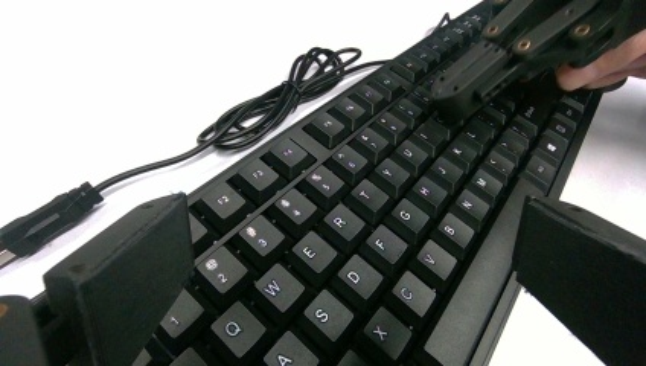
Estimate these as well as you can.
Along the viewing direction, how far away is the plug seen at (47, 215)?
around 131mm
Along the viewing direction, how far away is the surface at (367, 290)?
around 123mm
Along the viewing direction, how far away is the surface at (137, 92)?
around 193mm
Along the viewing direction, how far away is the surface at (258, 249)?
around 124mm
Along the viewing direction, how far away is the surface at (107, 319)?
around 57mm
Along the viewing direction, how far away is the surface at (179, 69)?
around 212mm
